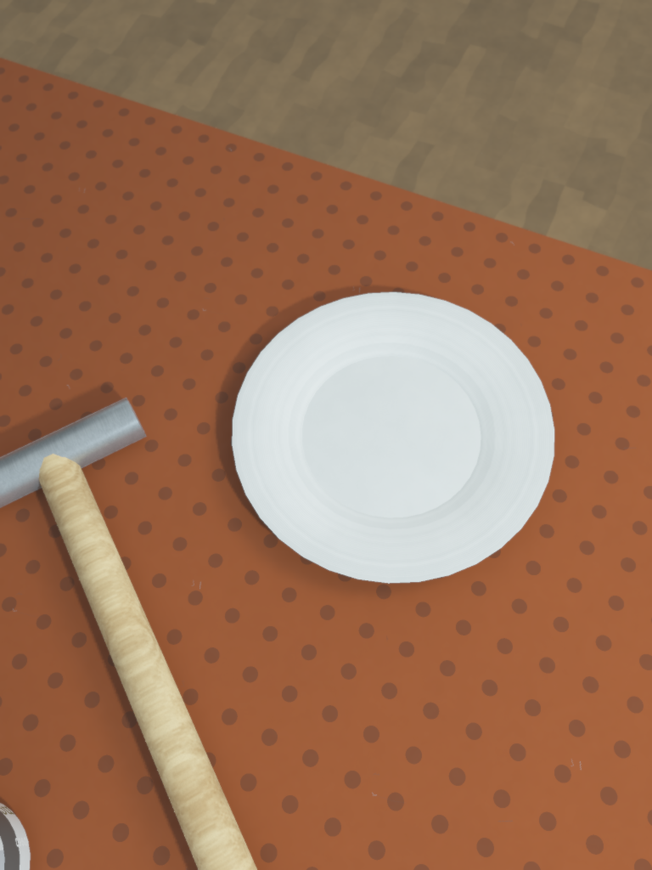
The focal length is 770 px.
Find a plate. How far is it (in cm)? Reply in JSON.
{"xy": [393, 437], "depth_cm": 47.1}
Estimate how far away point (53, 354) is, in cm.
51.1
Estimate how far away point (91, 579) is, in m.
0.419
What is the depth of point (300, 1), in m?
1.854
